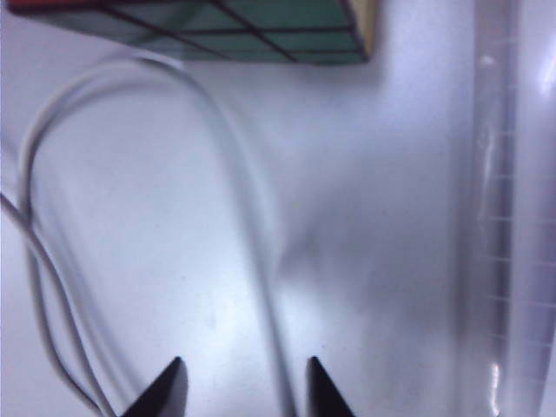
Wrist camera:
Of the spot at pixel column 371, row 181 and the spot at pixel column 23, row 235, the lower depth value goes to the spot at pixel column 371, row 181.
A string stretched from the spot at pixel column 143, row 185 to the spot at pixel column 335, row 150 would measure 0.07 metres.
The direct distance between the spot at pixel column 23, row 235 and the spot at pixel column 479, row 130 works out to 0.16 metres.
The range from the camera to the spot at pixel column 143, row 185 is 0.13 metres.
In camera coordinates, the spot at pixel column 335, row 150 has a depth of 0.11 metres.
From where the picture was taken, the spot at pixel column 479, row 130 is about 0.10 metres away.
The segment joining the spot at pixel column 371, row 181 and the spot at pixel column 231, row 399 has a length of 0.09 metres.
The spot at pixel column 231, row 399 sits 0.14 metres from the camera.
